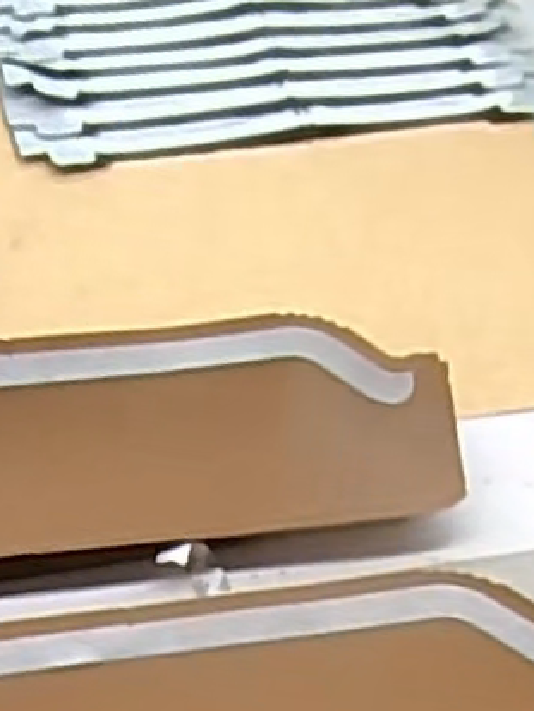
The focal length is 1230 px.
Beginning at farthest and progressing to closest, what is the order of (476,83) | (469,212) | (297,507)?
(476,83), (469,212), (297,507)

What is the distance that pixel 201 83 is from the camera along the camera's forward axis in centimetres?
85.9

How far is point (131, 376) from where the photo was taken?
59.4 cm

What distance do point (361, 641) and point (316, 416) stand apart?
0.393 feet

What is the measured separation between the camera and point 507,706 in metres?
0.518

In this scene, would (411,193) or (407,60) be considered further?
(407,60)

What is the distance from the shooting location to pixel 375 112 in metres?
0.852

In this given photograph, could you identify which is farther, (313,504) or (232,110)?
(232,110)

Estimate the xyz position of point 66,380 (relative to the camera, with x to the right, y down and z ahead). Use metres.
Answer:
(-0.097, 0.012, 0.591)

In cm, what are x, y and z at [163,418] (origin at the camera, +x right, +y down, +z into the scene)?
(-4.9, 3.0, 59.2)

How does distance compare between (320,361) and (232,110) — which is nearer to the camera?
(320,361)

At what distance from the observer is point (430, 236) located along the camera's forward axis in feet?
2.553

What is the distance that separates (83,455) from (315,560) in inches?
4.83

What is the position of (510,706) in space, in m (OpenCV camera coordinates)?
(0.103, 0.148, 0.518)

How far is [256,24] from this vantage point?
0.909 metres

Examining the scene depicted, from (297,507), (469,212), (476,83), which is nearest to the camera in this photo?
(297,507)

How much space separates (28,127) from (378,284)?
25.0 centimetres

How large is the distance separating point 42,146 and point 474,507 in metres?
0.366

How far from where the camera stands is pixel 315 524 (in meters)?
0.594

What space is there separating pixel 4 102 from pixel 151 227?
0.468 feet

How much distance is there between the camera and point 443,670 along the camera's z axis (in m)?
0.521

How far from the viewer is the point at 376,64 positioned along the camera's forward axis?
0.885 metres
